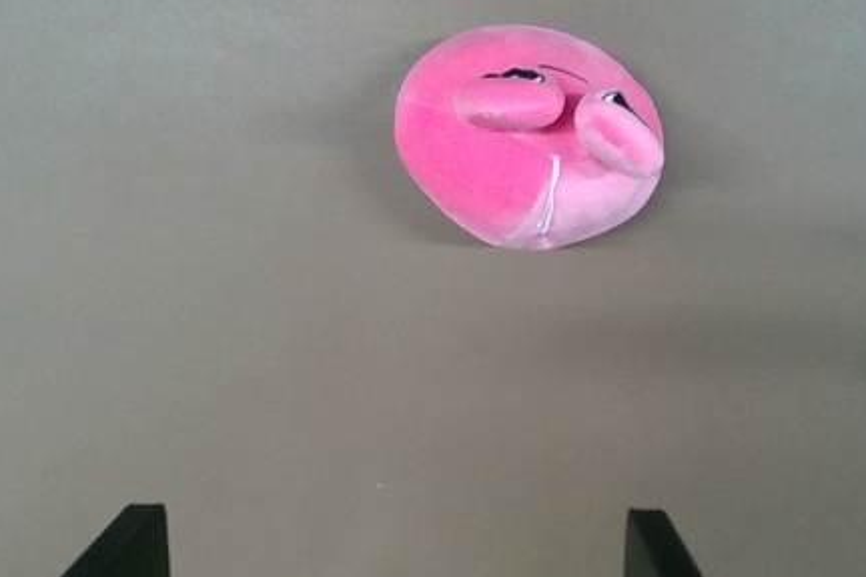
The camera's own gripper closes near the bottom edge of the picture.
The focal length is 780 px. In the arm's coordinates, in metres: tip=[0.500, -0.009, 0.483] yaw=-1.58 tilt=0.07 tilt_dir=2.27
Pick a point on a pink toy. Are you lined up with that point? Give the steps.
Pink toy: pixel (528, 135)
Going straight down, the gripper lands at: (466, 263)
Error right in the picture ≈ 0.044 m
Error up in the picture ≈ 0.096 m
Picture right, in the arm's axes = (cos(yaw), sin(yaw)) = (cos(-1.58), sin(-1.58)) = (-0.009, -1.000)
Picture up, in the arm's axes = (-sin(yaw), cos(yaw)) = (1.000, -0.009)
Move = error right × picture right + error up × picture up = 0.044 × (-0.009, -1.000) + 0.096 × (1.000, -0.009) = (0.096, -0.045) m
Goal = tip + move = (0.500, -0.009) + (0.096, -0.045) = (0.596, -0.054) m
Distance to move = √(0.096² + (-0.045)²) = 0.106 m
Lined up (within 0.02 m)? 0.106 ≥ 0.02, so no
